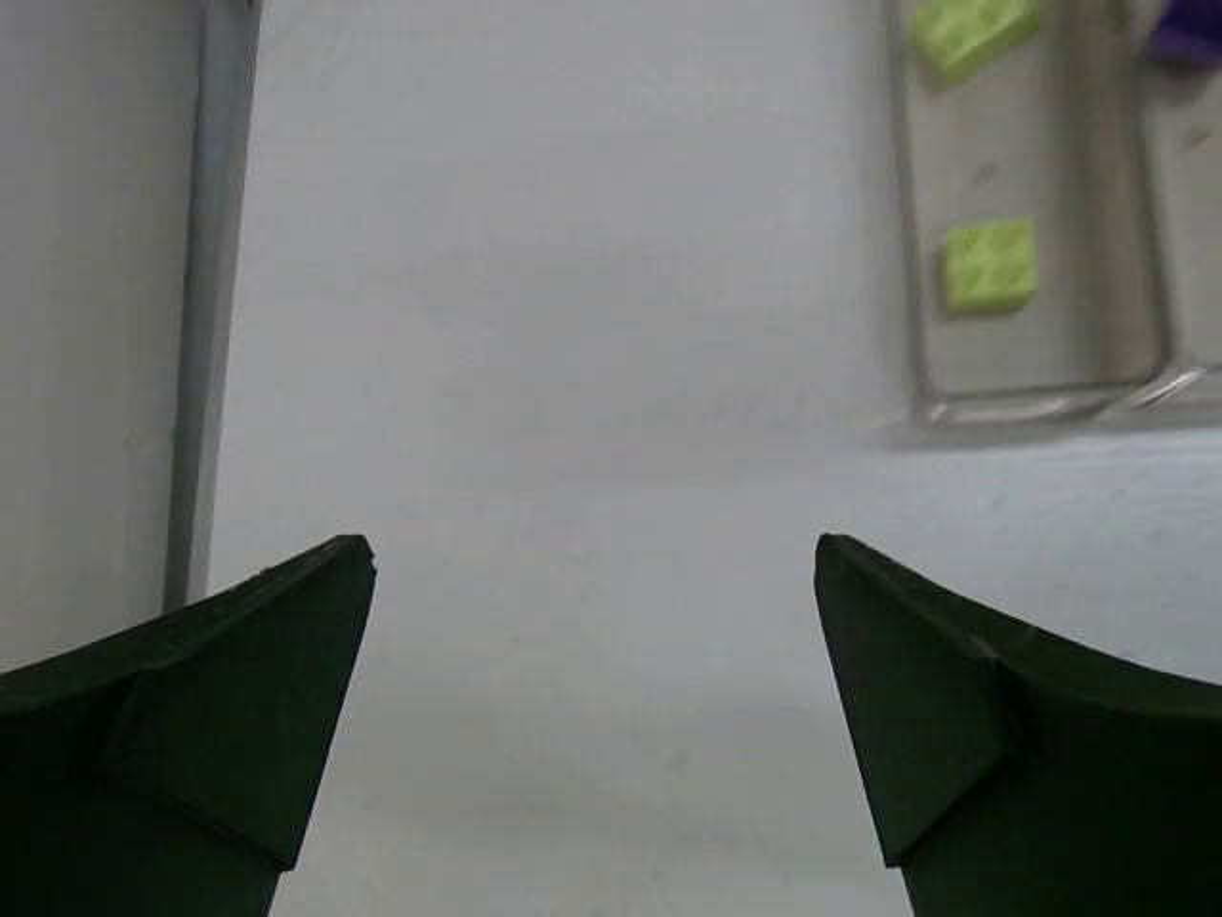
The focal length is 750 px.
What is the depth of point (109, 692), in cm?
7.6
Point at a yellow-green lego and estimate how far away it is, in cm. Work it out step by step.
Position in the image: (961, 37)
Edge pixels: (913, 42), (1020, 42)
Span in the image = 1020 - 913 = 107 px
Actual span ~ 4.5 cm
Depth = focal length * actual span / span in the image = 750 * 4.5 / 107 = 31.5 cm
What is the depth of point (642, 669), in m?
0.345
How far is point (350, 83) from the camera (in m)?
0.450
